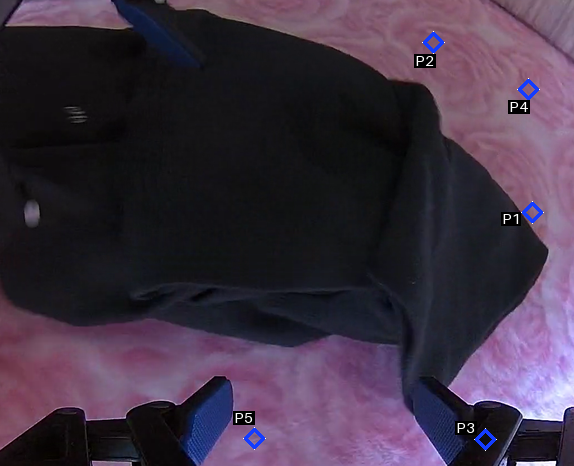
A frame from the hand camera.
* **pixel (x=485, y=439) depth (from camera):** 2.8 inches
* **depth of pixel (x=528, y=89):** 15.7 inches
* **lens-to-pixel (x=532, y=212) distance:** 12.7 inches
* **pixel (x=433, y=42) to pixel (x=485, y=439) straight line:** 16.3 inches
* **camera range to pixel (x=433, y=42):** 15.2 inches
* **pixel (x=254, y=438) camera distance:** 8.6 inches
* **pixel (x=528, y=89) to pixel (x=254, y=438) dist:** 17.6 inches
